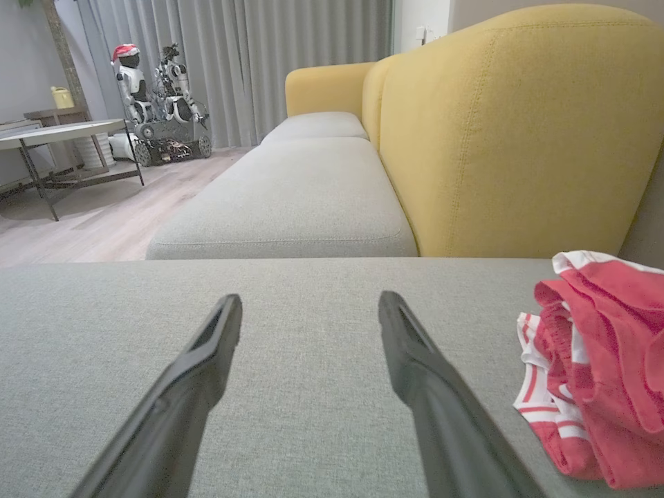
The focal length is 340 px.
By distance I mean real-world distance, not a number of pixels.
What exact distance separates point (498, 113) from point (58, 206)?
101.66 inches

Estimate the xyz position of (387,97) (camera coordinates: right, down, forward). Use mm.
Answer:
(199, -547, 1298)

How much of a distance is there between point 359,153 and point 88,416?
1124mm

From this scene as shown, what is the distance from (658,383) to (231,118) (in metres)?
3.991

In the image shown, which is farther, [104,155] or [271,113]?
[271,113]

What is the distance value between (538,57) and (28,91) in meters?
3.564

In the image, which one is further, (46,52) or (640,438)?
(46,52)

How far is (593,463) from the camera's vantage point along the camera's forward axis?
200 millimetres

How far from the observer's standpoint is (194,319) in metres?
0.347

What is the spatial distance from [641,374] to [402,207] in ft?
2.318

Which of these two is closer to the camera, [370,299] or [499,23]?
[370,299]

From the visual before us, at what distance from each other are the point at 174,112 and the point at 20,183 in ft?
4.818

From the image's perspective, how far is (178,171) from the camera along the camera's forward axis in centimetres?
280.2

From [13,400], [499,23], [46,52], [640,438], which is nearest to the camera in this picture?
[640,438]

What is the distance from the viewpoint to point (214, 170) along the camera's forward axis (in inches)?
109.56

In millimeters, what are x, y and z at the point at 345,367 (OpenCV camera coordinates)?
(11, 100, 282)

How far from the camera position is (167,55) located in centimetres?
310.5

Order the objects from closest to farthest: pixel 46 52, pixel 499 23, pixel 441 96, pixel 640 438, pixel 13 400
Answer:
1. pixel 640 438
2. pixel 13 400
3. pixel 499 23
4. pixel 441 96
5. pixel 46 52

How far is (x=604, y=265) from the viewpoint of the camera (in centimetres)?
24.4

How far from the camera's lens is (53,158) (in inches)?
103.01

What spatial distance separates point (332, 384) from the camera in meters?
0.267

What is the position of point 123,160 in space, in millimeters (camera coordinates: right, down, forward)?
(-2105, -902, 3340)

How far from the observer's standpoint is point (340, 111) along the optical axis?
2.793m
